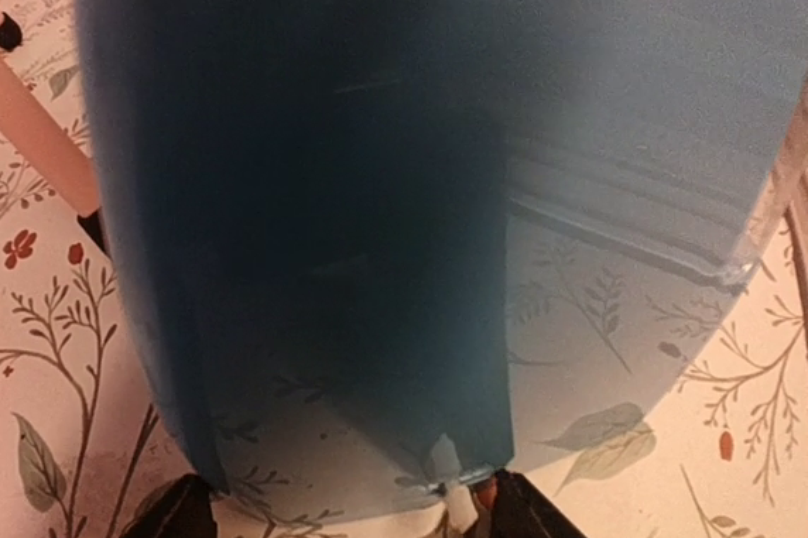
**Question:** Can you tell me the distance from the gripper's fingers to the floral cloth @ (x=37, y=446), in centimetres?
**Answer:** I'd put it at 8.9 cm.

